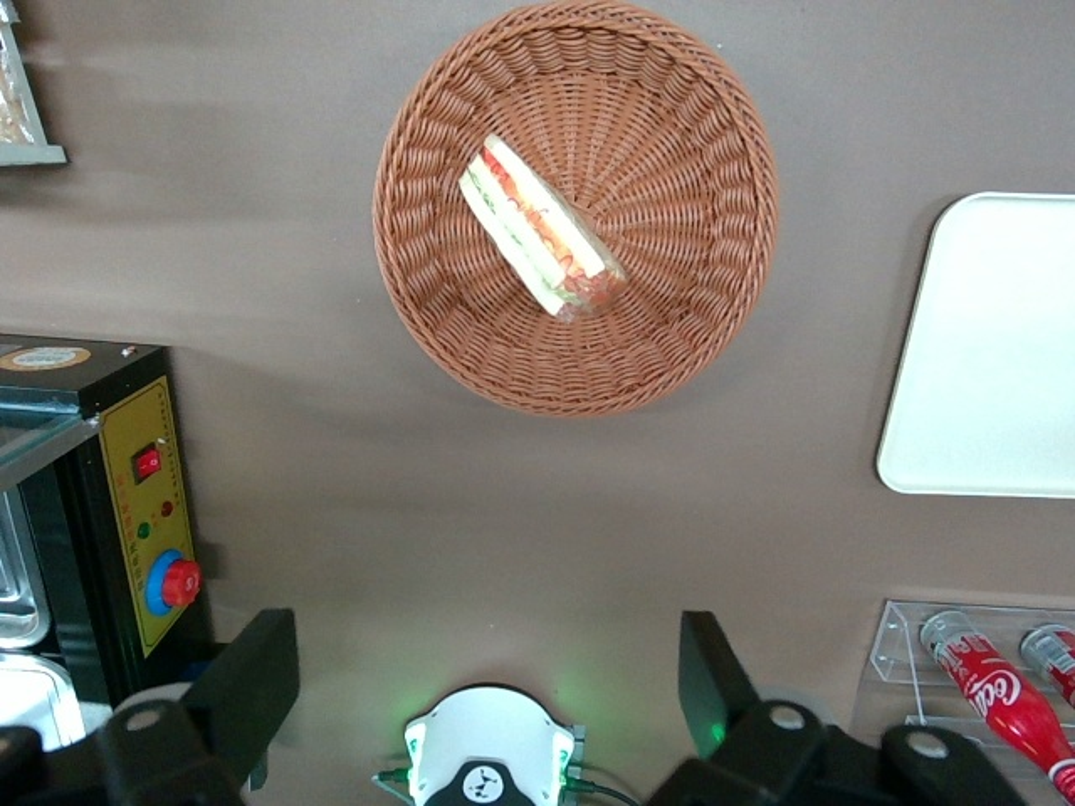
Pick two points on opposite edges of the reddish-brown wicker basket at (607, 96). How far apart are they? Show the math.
True size: about 28.6 cm
Edge pixels: (375, 208), (775, 208)
Size in the image = 775 - 375 = 400 px
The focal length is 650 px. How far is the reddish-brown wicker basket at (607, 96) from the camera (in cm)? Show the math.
Depth = focal length * true size / size in the image = 650 * 28.6 / 400 = 46.5 cm
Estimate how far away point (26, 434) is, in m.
0.429
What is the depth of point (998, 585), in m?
0.648
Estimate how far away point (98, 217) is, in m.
0.528
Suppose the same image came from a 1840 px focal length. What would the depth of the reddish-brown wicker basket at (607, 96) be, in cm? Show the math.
Depth = focal length * true size / size in the image = 1840 * 28.6 / 400 = 131.6 cm
